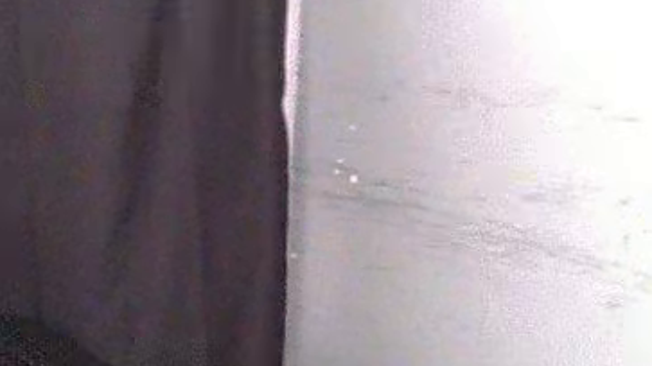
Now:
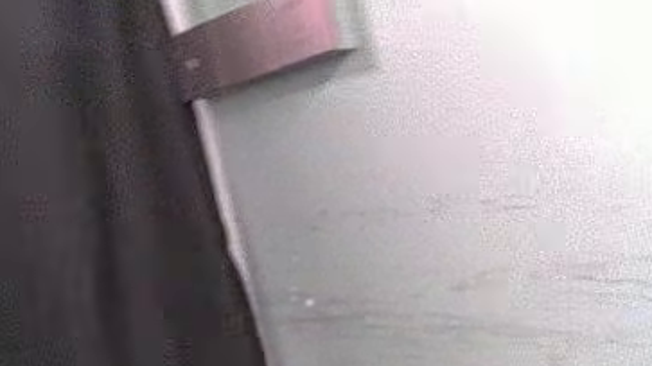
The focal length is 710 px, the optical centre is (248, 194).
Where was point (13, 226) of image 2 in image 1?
[59, 7]
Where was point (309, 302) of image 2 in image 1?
[353, 179]
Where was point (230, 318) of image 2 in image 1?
[263, 176]
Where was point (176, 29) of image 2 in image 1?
out of view
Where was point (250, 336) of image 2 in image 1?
[278, 201]
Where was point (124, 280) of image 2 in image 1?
[162, 104]
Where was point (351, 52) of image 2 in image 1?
out of view
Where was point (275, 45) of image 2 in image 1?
out of view
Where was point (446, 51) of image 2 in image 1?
out of view
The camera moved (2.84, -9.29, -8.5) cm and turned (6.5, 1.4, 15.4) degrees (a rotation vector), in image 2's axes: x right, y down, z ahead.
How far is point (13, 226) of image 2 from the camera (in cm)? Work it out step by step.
In image 1: (59, 7)
Lens distortion: small
Corrected for the turn = (59, 7) rotated by (-6.5, -1.4, -15.4) degrees = (12, 147)
Shift in y = 147 - 226 = -79 px
Pixels from centre = 147 - 194 = -47 px
Depth = (focal length * move down - pixels from centre * move ahead) / shift = (710 * (-9.29) - (-47) * (-8.5)) / (-79) = (-6595.9 - 399.5) / (-79) = -6995.4 / (-79) = 88.5 cm
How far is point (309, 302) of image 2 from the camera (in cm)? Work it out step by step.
In image 1: (353, 179)
Lens distortion: small
Corrected for the turn = (353, 179) rotated by (-6.5, -1.4, -15.4) degrees = (339, 234)
Shift in y = 234 - 302 = -68 px
Pixels from centre = 234 - 194 = 40 px
Depth = (focal length * move down - pixels from centre * move ahead) / shift = (710 * (-9.29) - 40 * (-8.5)) / (-68) = (-6595.9 - (-340)) / (-68) = -6255.9 / (-68) = 92.0 cm
